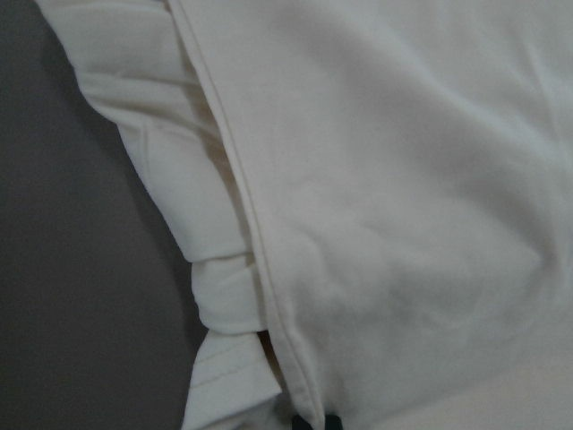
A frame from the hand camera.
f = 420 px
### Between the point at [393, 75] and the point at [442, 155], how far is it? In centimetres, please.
That's roughly 3.5 cm.

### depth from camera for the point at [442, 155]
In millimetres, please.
It's roughly 155 mm from the lens.

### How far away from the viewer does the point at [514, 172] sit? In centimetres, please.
Estimated at 15.4 cm.

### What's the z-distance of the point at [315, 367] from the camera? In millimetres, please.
That's 143 mm.

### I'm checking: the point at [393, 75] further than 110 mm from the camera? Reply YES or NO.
YES.

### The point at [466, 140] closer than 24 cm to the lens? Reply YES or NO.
YES.

